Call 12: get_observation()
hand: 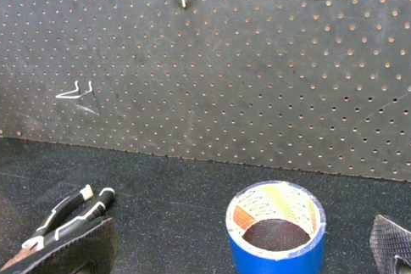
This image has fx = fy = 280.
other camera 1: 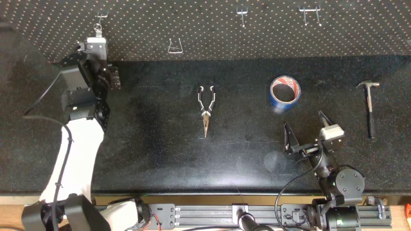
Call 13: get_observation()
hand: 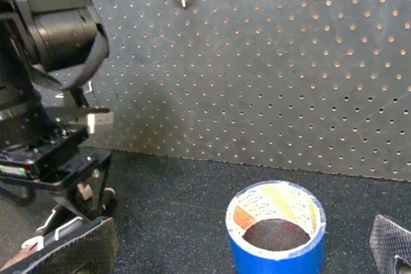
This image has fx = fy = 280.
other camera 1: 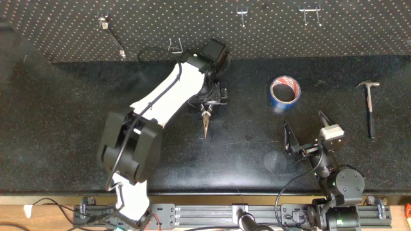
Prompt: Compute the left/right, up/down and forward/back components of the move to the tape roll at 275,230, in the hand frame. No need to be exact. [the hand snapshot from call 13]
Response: Right by 3 cm, down by 16 cm, forward by 14 cm

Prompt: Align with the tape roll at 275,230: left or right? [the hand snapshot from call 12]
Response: Right

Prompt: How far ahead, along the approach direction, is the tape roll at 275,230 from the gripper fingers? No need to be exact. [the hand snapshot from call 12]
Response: 14 cm

